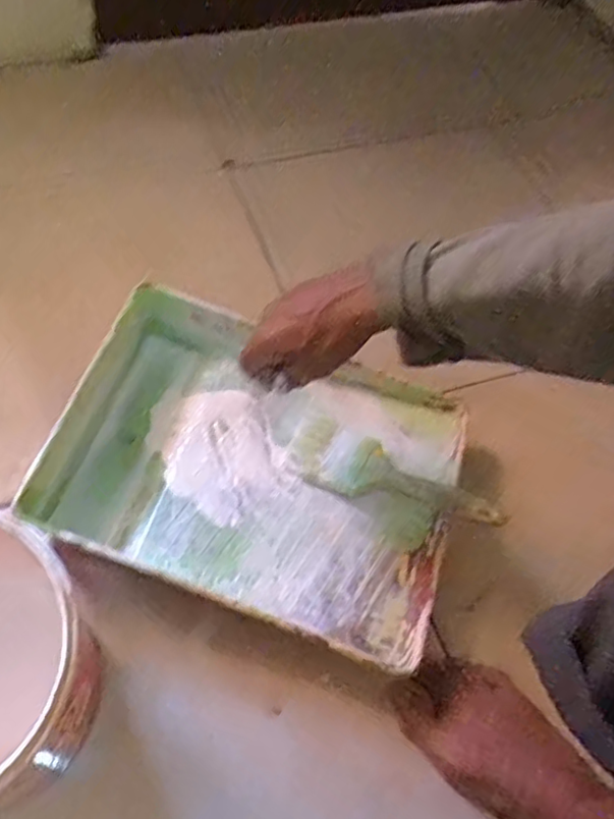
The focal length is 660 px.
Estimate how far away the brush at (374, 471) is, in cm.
59.8
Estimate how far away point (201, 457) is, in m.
0.582
